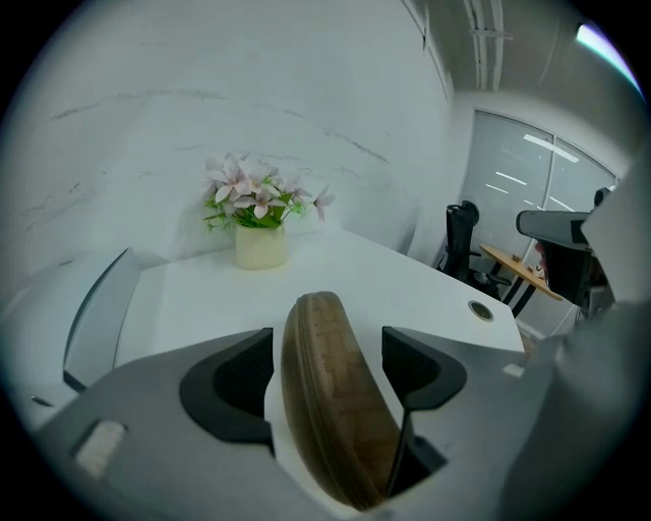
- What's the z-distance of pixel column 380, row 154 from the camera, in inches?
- 21.1 inches.
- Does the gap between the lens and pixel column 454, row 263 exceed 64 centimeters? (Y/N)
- Y.
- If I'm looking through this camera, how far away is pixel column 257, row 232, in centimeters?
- 23.6 centimeters.
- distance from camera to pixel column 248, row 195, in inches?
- 7.5 inches.
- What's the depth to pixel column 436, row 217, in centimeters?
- 164.0 centimeters.
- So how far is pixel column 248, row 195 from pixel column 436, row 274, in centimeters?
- 45.5 centimeters.
